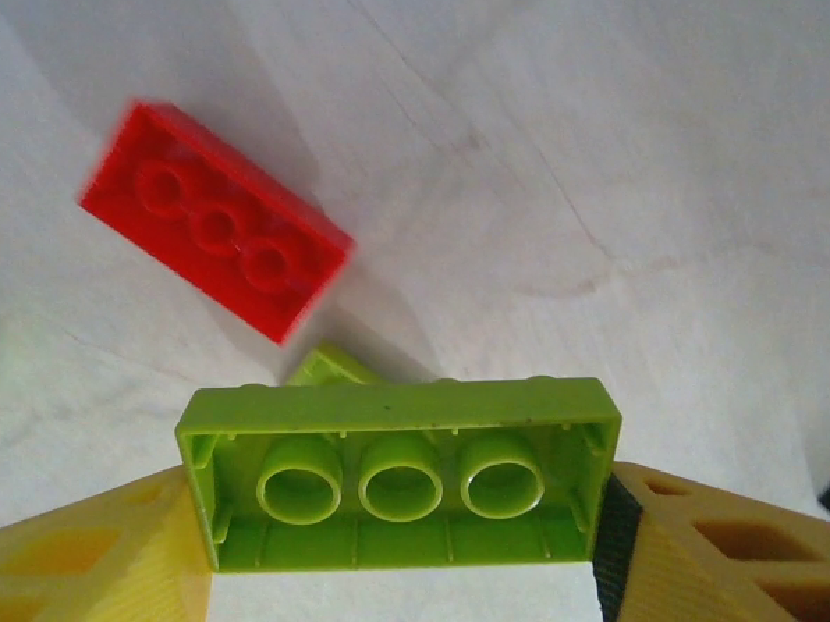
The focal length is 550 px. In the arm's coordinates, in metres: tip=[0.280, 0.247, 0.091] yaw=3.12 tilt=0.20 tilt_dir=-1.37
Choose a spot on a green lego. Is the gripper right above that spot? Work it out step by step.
Green lego: at (400, 473)
Where the gripper would land: (404, 496)
Error right in the image: about -0.001 m
Error up in the image: about 0.005 m
Image right, in the arm's axes = (cos(yaw), sin(yaw)) = (cos(3.12), sin(3.12)) = (-1.000, 0.022)
Image up, in the arm's axes = (-sin(yaw), cos(yaw)) = (-0.022, -1.000)
Move = error right * image right + error up * image up = -0.001 * (-1.000, 0.022) + 0.005 * (-0.022, -1.000) = (0.001, -0.005) m
Goal = tip + move = (0.280, 0.247) + (0.001, -0.005) = (0.281, 0.242) m
Length of the move = sqrt(0.001^2 + (-0.005)^2) = 0.005 m
Lined up (within 0.02 m)? 0.005 < 0.02, so yes
